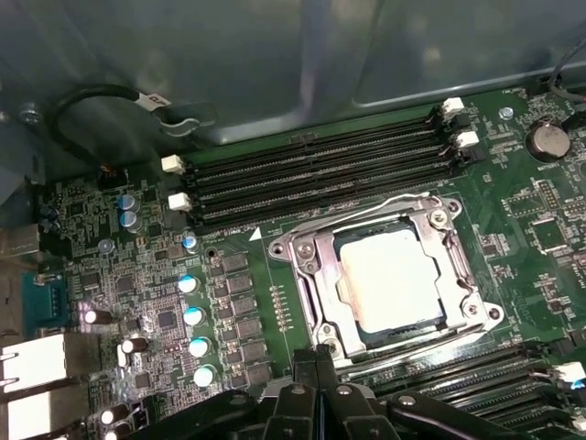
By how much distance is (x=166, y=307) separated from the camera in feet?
0.561

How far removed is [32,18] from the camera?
10.8cm

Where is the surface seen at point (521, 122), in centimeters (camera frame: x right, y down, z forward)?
(13.2, -5.8, 20.7)

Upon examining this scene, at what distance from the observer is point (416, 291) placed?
0.169 metres

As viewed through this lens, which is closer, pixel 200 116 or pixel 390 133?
pixel 200 116

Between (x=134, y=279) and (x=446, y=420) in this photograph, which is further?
(x=134, y=279)

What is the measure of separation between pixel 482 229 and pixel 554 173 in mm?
57

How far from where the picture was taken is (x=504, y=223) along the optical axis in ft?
0.619

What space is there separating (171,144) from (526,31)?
0.595 feet

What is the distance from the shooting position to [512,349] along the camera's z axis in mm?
168

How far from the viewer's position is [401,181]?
190mm

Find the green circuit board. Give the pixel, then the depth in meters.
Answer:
(228,284), 0.168 meters

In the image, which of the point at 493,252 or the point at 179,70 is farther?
the point at 493,252

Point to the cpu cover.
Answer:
[450, 260]

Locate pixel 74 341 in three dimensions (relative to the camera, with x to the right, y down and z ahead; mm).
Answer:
(-88, 48, 147)

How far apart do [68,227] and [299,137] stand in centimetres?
12.8

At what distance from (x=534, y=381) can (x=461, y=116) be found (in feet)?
0.426

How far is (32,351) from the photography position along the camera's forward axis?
0.136 m

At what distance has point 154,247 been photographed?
0.179m
